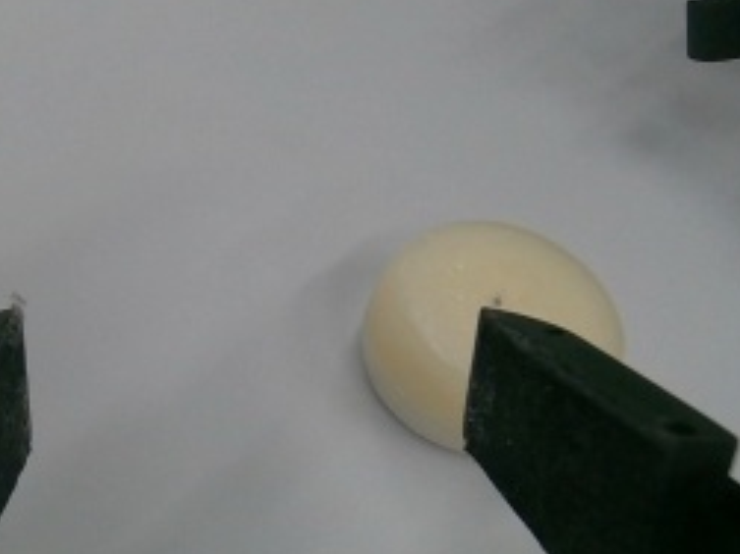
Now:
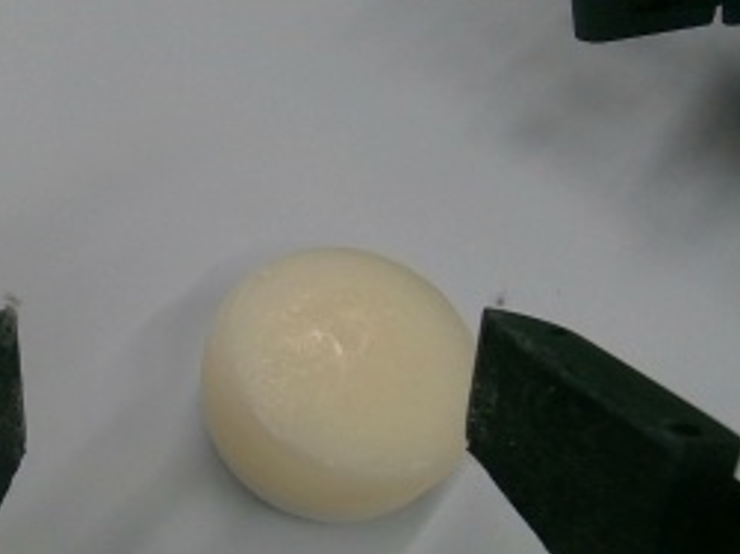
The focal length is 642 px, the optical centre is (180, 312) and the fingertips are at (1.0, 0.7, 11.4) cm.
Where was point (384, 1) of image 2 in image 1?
[498, 24]
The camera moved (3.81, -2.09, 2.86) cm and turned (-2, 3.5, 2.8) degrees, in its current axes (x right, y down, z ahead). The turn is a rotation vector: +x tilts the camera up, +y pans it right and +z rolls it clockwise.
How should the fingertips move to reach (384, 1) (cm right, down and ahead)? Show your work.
Match in image 1: (498, 24)
Lens distortion: small
With the camera's turn undone = (498, 24) rotated by (2, -3.5, -2.8) degrees = (441, -9)
Shift in x = 441 - 384 = 57 px
Pixels from centre = 441 - 180 = 261 px
Depth = (focal length * move right - pixels from centre * move ahead) / shift = (642 * 3.81 - 261 * 2.86) / 57 = (2446.02 - 746.46) / 57 = 1699.56 / 57 = 29.8 cm
Right of the camera ~ 9.6 cm
Down from the camera ~ -14.6 cm
From the fingertips = (right, down, depth) - fingertips = (9.6, -14.6, 29.8) - (1.0, 0.7, 11.4) = (8.6, -15.3, 18.4) cm
Between the fingers? no
